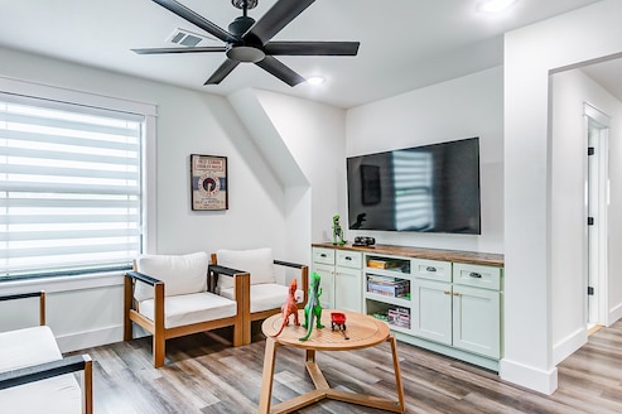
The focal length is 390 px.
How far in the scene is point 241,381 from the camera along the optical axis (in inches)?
112

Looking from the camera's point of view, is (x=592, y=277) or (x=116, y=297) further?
(x=592, y=277)

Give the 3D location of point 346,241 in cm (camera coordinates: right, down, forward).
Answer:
(41, 41, 470)

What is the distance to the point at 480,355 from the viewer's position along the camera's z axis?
320cm

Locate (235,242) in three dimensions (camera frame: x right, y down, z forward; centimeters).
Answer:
(-88, 41, 443)

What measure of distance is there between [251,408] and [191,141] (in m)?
2.71

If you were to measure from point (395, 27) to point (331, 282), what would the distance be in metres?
2.66

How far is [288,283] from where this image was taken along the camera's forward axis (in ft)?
16.0

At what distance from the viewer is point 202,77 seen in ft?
12.2

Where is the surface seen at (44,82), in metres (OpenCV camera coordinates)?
(-2.27, -1.06, 3.16)

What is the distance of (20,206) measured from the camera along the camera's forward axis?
3.10 m

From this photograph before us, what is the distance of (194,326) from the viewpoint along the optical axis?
3279 mm

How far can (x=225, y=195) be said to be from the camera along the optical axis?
14.2 ft

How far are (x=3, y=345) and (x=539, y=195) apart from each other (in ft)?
11.8

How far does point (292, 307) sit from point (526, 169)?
190 centimetres

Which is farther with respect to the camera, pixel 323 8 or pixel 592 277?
pixel 592 277

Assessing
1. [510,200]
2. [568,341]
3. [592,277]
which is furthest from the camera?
[592,277]

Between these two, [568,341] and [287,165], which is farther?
[287,165]

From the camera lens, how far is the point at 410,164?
4.06 meters

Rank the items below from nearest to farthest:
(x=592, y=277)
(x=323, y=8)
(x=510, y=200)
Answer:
(x=323, y=8) → (x=510, y=200) → (x=592, y=277)

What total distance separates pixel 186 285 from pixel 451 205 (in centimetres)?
264

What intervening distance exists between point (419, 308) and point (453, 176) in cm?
125

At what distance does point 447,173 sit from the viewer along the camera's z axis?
3758 millimetres
